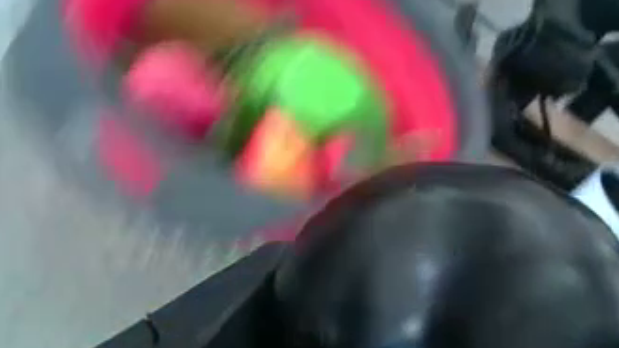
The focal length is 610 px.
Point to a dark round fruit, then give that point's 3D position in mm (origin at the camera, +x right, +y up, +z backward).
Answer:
[441,313], at (16, -17, -73)

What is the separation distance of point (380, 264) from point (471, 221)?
0.013 metres

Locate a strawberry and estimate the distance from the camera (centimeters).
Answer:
(170, 93), 20.6 centimeters

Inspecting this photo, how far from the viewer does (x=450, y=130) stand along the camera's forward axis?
0.298 meters

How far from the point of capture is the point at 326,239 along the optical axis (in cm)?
8.6

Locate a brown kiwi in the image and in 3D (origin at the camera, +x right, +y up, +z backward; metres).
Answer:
[207,8], at (-0.044, 0.074, -0.280)

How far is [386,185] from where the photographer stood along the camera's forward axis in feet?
0.292

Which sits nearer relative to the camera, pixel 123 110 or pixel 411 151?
pixel 123 110

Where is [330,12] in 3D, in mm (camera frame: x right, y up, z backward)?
(12, 91, -343)

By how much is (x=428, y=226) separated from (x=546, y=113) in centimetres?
72.7

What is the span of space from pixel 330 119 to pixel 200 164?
0.065 metres

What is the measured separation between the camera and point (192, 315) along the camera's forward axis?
0.079 m

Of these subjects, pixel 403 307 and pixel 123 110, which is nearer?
pixel 403 307

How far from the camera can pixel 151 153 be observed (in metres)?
0.194

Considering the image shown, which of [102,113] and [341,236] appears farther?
[102,113]

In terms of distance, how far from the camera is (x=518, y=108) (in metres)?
0.647

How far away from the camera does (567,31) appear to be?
581 millimetres

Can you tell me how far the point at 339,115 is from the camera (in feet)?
0.802

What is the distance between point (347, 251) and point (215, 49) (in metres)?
0.208

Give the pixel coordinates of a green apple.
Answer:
(311, 83)

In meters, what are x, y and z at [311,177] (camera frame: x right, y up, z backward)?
(0.001, -0.001, -0.221)
